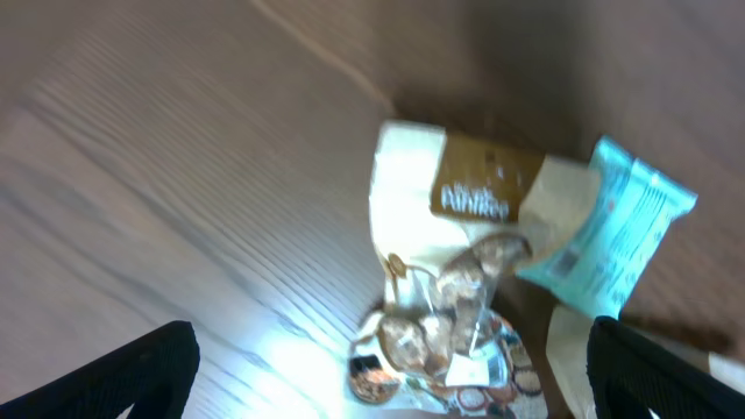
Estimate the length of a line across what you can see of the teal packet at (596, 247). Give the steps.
Physical size ≈ 13.4 cm
Edges: (562, 300), (650, 167)
Apparent size = √((650 − 562)² + (300 − 167)²) = 159 px
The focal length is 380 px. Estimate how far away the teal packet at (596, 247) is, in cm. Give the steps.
Depth = focal length × physical size / apparent size = 380 × 13.4 / 159 = 32.0 cm
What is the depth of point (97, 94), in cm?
32.6
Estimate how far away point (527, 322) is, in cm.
32.3
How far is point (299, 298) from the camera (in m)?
0.323
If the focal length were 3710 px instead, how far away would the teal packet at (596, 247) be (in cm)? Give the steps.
Depth = focal length × physical size / apparent size = 3710 × 13.4 / 159 = 312.7 cm
